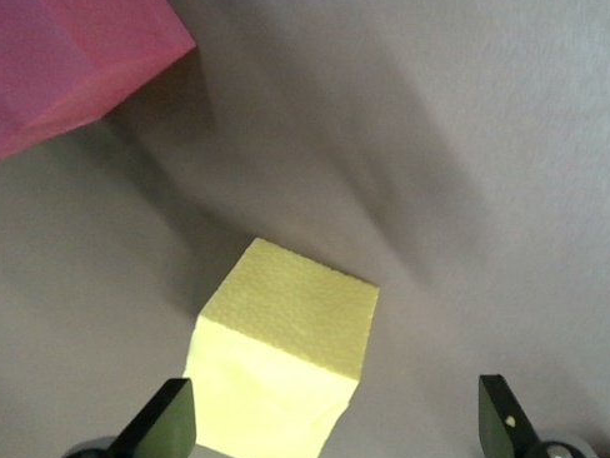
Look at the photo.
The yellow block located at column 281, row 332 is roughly fifty-nine millimetres across.
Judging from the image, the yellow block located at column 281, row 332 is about eighty-three millimetres long.
